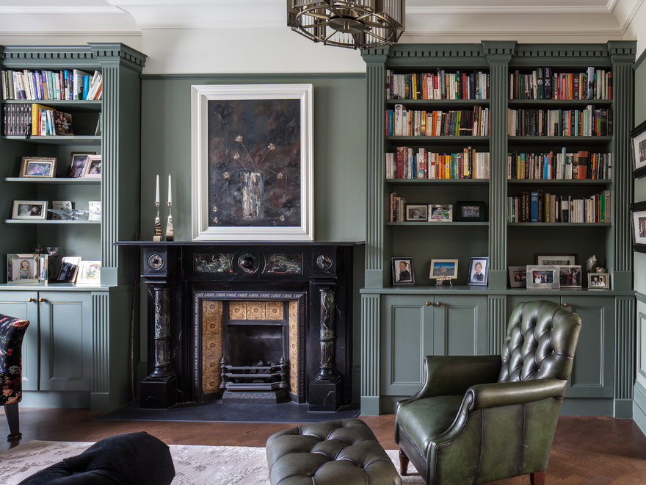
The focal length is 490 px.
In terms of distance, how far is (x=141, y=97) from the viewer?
14.0ft

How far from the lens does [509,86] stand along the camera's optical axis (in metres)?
3.82

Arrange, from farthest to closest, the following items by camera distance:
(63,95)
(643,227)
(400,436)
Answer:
1. (63,95)
2. (643,227)
3. (400,436)

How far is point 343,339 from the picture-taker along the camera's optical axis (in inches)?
156

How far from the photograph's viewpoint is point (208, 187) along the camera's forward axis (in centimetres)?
416

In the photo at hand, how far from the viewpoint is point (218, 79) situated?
4174 millimetres

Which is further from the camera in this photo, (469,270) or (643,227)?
(469,270)

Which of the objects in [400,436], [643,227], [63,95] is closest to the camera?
[400,436]

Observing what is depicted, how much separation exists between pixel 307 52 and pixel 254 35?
48cm

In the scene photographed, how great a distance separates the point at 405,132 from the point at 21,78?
3.17 metres

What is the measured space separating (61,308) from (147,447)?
7.02 feet

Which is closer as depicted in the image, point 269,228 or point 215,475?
point 215,475

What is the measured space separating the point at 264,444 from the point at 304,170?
214 cm

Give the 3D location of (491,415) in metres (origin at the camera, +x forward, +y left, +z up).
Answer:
(2.28, -0.80, -0.82)

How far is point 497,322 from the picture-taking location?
12.2ft

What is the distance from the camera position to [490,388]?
2.27 metres

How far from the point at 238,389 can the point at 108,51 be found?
116 inches

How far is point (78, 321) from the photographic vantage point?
392cm

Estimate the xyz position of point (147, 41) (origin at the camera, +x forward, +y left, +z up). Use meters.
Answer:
(4.22, 1.51, 1.73)

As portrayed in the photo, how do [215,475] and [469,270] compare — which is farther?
[469,270]

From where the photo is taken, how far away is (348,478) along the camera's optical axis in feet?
6.37

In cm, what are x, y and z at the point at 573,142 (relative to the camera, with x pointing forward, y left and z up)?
(397, -208, 83)

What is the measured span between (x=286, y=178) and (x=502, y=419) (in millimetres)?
2553
